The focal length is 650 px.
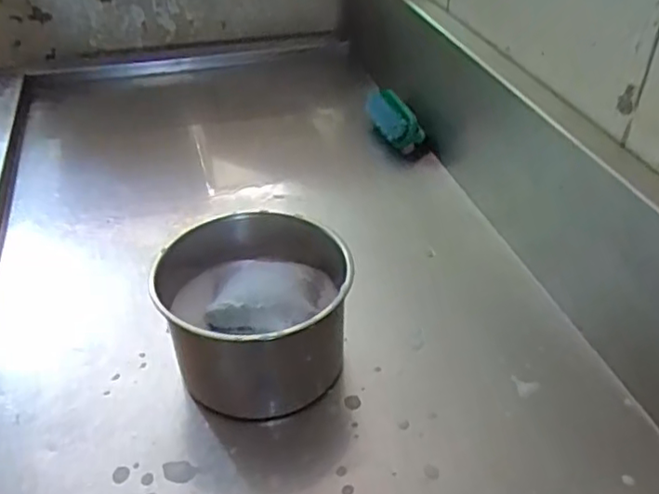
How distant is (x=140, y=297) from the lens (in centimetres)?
71.1

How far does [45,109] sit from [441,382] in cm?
84.6

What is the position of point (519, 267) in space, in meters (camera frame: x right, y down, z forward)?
(0.205, 0.023, 0.703)

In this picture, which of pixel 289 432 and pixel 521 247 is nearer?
pixel 289 432

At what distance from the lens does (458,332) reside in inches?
26.06

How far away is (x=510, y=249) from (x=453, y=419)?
0.23 meters

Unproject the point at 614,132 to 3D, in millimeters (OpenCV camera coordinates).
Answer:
(281, -113, 640)

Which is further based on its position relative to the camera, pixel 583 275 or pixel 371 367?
pixel 583 275

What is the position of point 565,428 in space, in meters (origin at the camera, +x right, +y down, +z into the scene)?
(0.208, 0.160, 0.572)

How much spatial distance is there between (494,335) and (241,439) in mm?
272

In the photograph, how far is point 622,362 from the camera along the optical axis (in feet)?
2.35

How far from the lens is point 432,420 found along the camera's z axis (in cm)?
57.2

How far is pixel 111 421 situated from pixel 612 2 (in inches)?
24.12

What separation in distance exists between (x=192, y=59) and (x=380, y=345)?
774 mm

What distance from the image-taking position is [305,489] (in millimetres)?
526

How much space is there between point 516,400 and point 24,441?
1.439 feet

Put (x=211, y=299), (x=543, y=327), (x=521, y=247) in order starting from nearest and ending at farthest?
(x=211, y=299)
(x=543, y=327)
(x=521, y=247)

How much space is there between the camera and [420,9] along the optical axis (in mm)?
1041

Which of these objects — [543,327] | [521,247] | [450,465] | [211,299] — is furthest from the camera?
[521,247]

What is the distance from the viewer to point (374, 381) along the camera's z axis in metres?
0.61

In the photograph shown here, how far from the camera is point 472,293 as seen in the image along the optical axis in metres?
0.70

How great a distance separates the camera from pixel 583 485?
1.737 feet

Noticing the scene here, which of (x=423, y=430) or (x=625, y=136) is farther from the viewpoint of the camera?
(x=625, y=136)
